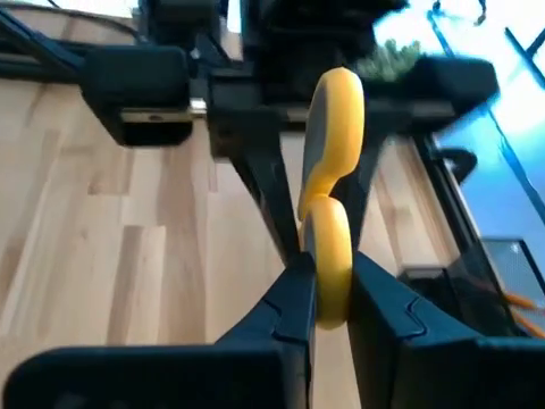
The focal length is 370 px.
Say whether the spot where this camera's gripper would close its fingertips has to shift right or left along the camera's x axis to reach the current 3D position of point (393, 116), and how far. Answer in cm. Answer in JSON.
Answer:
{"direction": "right", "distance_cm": 4.5}

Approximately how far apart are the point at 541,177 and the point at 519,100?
0.710 meters

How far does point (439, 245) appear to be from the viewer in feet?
1.512

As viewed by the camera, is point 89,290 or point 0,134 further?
point 0,134

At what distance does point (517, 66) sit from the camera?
8.499 ft

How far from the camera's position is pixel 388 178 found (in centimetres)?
51.5

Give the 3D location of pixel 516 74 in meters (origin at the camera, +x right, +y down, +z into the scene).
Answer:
(1.747, -0.933, 2.520)

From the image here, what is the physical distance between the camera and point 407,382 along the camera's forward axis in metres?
0.054

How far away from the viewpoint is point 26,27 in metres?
0.454

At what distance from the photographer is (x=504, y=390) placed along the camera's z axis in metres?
0.034

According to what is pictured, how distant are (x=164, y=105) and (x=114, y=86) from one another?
2.1 cm

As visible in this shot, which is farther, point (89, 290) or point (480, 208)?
point (480, 208)

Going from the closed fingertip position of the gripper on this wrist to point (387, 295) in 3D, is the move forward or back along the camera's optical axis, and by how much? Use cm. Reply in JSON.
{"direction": "back", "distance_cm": 3.4}

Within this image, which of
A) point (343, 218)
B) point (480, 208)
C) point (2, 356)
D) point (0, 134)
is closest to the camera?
point (343, 218)

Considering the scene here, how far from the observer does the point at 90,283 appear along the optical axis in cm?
36.5

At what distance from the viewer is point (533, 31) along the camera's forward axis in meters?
2.822

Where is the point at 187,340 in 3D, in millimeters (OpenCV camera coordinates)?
(-78, 127, 349)

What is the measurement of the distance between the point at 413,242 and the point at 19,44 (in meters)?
0.543

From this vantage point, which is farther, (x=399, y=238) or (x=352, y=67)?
(x=399, y=238)

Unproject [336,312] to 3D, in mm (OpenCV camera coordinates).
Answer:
(16, 27, 91)

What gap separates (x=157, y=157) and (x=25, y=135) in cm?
15.3

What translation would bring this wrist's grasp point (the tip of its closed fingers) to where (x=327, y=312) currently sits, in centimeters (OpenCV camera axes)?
(-0.3, 0.9, -1.6)

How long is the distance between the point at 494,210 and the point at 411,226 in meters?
1.522

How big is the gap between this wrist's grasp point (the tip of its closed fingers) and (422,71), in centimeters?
13.1

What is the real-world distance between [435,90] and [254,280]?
10.74 inches

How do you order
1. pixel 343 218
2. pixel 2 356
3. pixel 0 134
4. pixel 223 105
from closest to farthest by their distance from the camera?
pixel 343 218 < pixel 223 105 < pixel 2 356 < pixel 0 134

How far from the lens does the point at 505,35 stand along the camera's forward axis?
9.391ft
